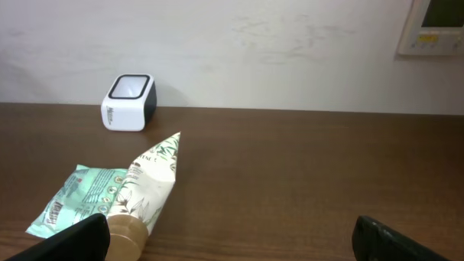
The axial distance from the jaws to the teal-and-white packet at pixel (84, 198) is 17 centimeters.
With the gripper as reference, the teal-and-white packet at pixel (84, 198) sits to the left.
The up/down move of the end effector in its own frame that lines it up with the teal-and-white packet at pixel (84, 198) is 12 centimeters down.
